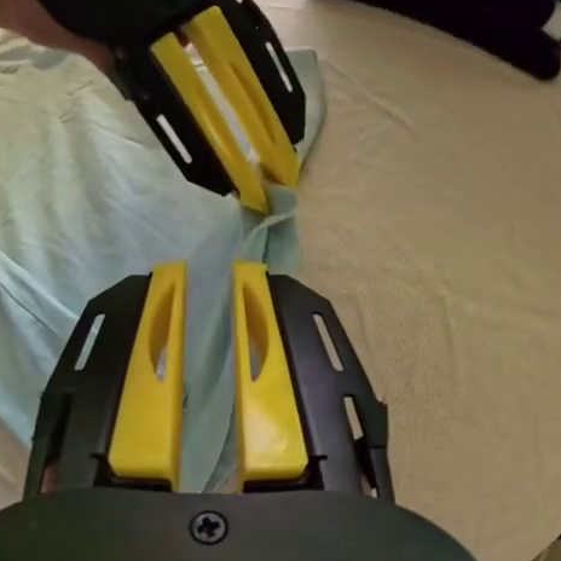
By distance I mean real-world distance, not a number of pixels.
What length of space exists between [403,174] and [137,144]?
0.23 metres

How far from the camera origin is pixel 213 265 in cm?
23.4

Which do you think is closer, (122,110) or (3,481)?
(3,481)

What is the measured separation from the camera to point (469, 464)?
0.20m

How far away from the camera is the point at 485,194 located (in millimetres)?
265

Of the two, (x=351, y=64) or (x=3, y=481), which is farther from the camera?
(x=351, y=64)

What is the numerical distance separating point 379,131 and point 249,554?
0.31 meters

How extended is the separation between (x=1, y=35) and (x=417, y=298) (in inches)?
31.39

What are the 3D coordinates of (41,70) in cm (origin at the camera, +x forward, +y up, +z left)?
(32.6, 29.1, 31.0)

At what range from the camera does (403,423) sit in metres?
0.21

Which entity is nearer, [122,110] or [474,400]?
[474,400]

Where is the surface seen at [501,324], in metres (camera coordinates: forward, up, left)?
(0.230, -0.033, -0.166)

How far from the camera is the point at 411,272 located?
0.24 metres

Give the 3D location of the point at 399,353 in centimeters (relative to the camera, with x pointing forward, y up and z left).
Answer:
(22.3, -4.8, -8.1)

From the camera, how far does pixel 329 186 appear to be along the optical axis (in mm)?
263

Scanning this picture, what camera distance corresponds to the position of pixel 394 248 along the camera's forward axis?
0.811 ft

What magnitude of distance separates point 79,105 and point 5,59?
0.874 feet

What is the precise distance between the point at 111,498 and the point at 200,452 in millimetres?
172

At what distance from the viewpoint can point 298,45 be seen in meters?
0.33

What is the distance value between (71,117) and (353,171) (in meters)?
0.29

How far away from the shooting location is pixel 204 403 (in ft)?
0.67
